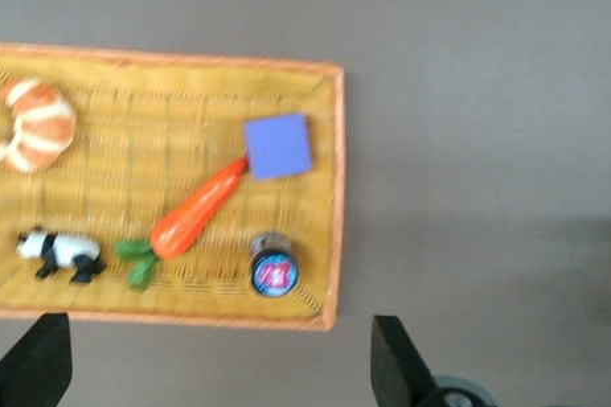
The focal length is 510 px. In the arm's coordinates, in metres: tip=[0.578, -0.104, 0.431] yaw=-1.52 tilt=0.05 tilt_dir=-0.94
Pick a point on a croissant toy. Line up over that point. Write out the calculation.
Croissant toy: pixel (44, 116)
Going straight down, the gripper lands at: (228, 187)
Error right in the picture ≈ -0.189 m
Error up in the picture ≈ 0.080 m
Picture right, in the arm's axes = (cos(yaw), sin(yaw)) = (cos(-1.52), sin(-1.52)) = (0.051, -0.999)
Picture up, in the arm's axes = (-sin(yaw), cos(yaw)) = (0.999, 0.051)
Move = error right × picture right + error up × picture up = -0.189 × (0.051, -0.999) + 0.080 × (0.999, 0.051) = (0.070, 0.193) m
New position = tip + move = (0.578, -0.104) + (0.070, 0.193) = (0.648, 0.089) m
Distance to move = √(0.070² + 0.193²) = 0.205 m
Lined up to begin with (within 0.02 m)? 0.205 ≥ 0.02, so no
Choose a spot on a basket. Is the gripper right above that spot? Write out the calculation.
Basket: pixel (162, 116)
Going straight down, the gripper lands at: (228, 187)
Error right in the picture ≈ -0.074 m
Error up in the picture ≈ 0.078 m
Picture right, in the arm's axes = (cos(yaw), sin(yaw)) = (cos(-1.52), sin(-1.52)) = (0.051, -0.999)
Picture up, in the arm's axes = (-sin(yaw), cos(yaw)) = (0.999, 0.051)
Move = error right × picture right + error up × picture up = -0.074 × (0.051, -0.999) + 0.078 × (0.999, 0.051) = (0.074, 0.078) m
New position = tip + move = (0.578, -0.104) + (0.074, 0.078) = (0.652, -0.026) m
Distance to move = √(0.074² + 0.078²) = 0.108 m
Lined up (within 0.02 m)? 0.108 ≥ 0.02, so no
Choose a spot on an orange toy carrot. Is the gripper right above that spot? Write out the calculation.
Orange toy carrot: pixel (179, 229)
Going straight down, the gripper lands at: (228, 187)
Error right in the picture ≈ -0.053 m
Error up in the picture ≈ -0.043 m
Picture right, in the arm's axes = (cos(yaw), sin(yaw)) = (cos(-1.52), sin(-1.52)) = (0.051, -0.999)
Picture up, in the arm's axes = (-sin(yaw), cos(yaw)) = (0.999, 0.051)
Move = error right × picture right + error up × picture up = -0.053 × (0.051, -0.999) + (-0.043) × (0.999, 0.051) = (-0.046, 0.051) m
New position = tip + move = (0.578, -0.104) + (-0.046, 0.051) = (0.532, -0.053) m
Distance to move = √((-0.046)² + 0.051²) = 0.069 m
Lined up (within 0.02 m)? 0.069 ≥ 0.02, so no
